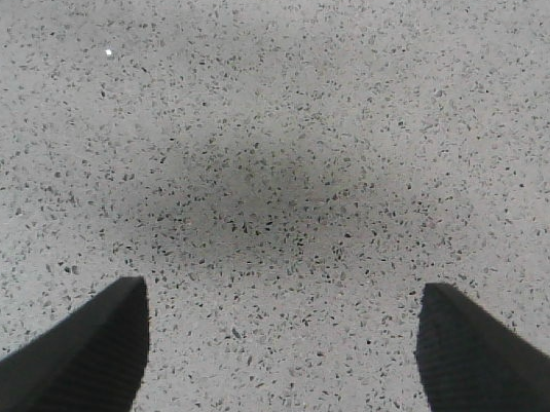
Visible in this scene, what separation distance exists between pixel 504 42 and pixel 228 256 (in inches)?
7.75

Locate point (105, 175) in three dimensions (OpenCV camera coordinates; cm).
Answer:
(-8.6, -1.6, 25.8)

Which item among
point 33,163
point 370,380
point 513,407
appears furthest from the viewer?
point 33,163

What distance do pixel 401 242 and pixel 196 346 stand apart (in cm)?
11.1

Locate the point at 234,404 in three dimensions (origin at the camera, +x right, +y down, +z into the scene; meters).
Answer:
(-0.018, 0.089, 0.232)

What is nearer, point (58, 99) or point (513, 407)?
point (513, 407)

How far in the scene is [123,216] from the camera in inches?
9.95

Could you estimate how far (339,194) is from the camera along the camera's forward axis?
0.850ft

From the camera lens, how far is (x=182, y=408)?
23.1 centimetres

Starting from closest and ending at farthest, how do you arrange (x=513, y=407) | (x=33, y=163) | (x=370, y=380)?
(x=513, y=407) < (x=370, y=380) < (x=33, y=163)

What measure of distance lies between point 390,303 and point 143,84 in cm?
17.1

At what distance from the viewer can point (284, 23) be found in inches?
11.21

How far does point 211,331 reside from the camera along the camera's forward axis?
240mm

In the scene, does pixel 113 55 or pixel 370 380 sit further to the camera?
pixel 113 55

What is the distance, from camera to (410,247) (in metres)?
0.253

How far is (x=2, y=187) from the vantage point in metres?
0.255

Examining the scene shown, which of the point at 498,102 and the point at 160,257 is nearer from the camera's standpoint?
the point at 160,257

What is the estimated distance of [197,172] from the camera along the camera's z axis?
0.853 ft

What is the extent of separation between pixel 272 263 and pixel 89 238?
0.090 meters

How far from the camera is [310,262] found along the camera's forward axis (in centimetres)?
25.0

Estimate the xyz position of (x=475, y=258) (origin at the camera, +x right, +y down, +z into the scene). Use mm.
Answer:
(100, 26, 253)

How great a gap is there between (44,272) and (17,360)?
0.590 ft

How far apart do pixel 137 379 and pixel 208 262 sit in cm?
13.7
